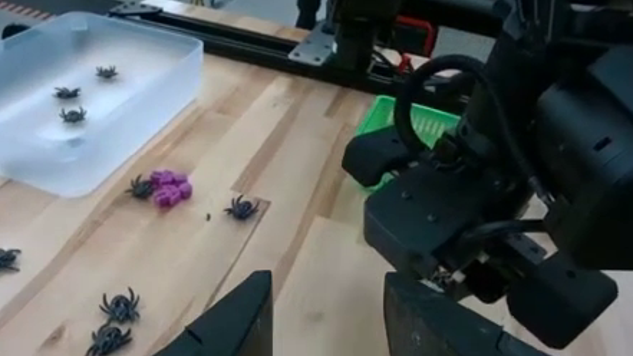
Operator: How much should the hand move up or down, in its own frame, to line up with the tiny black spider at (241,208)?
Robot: 8.8 centimetres down
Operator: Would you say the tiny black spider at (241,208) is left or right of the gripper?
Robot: left
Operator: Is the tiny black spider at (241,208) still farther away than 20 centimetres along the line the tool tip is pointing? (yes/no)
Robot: yes
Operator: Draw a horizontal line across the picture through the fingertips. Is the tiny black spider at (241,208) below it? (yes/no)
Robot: no
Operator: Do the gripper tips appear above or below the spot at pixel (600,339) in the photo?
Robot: above
